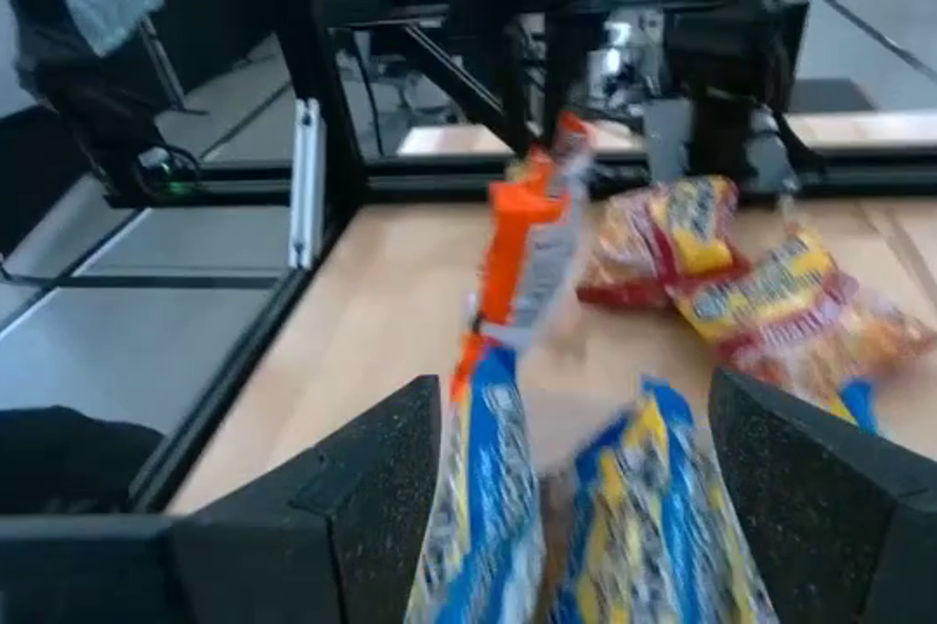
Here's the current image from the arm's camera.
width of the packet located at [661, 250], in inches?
3.8 inches
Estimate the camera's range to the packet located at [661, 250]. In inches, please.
15.7 inches
